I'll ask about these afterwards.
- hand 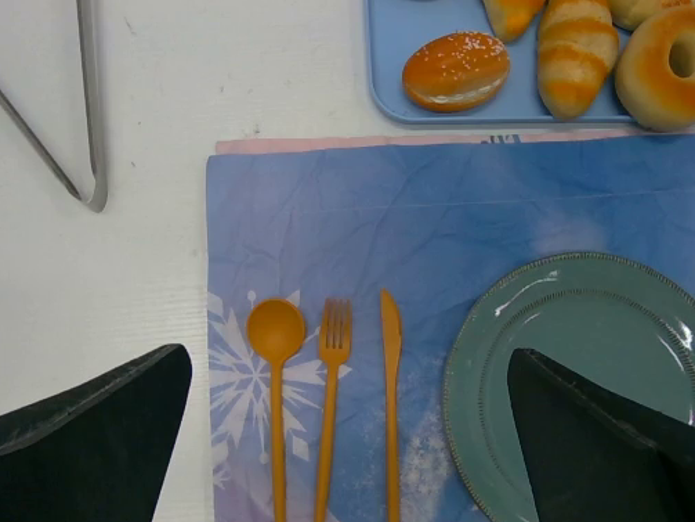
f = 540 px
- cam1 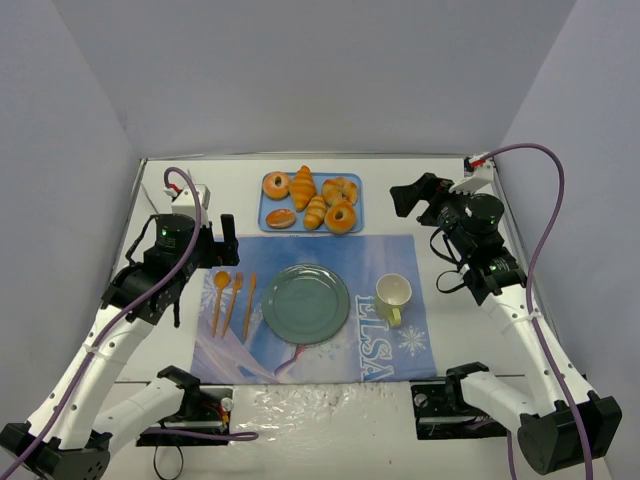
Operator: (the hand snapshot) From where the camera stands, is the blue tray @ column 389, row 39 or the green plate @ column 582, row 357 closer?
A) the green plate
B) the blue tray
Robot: A
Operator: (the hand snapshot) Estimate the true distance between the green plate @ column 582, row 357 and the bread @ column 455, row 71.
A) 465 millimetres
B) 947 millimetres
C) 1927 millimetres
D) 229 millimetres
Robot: D
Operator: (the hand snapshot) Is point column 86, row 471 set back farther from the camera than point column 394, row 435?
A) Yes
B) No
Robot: B
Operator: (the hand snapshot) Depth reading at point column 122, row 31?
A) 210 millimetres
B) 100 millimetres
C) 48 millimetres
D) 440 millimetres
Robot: D
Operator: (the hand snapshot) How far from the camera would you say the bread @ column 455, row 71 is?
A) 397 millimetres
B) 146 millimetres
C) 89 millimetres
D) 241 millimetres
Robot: A
